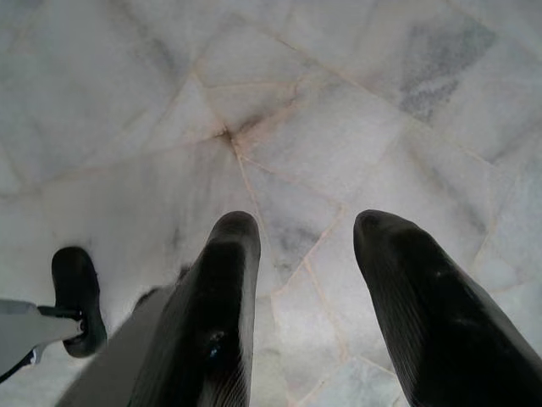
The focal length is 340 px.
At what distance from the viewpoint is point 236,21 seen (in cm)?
67.5

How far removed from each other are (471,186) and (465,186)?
0.51 inches

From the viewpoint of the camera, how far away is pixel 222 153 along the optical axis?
26.00 inches

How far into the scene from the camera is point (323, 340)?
0.659 m

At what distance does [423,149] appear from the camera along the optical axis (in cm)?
69.3

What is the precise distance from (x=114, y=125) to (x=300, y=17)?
1.389ft

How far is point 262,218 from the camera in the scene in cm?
66.0

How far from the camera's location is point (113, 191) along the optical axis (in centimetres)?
64.3

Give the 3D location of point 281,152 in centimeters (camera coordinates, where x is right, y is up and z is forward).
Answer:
(2.0, 9.3, 66.8)

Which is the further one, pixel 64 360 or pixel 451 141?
pixel 451 141

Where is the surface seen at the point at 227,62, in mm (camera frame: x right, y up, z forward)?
(-86, 270, 670)

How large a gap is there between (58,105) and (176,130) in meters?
0.226

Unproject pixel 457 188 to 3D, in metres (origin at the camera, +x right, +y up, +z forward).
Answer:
(0.381, 0.023, 0.697)

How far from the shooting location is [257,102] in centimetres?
67.0

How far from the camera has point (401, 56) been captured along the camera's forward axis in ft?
2.288

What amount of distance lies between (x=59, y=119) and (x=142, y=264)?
31.6 centimetres

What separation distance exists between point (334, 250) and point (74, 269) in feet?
1.571

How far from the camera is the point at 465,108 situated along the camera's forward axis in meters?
0.704

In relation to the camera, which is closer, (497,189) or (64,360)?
(64,360)

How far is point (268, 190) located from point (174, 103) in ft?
0.812
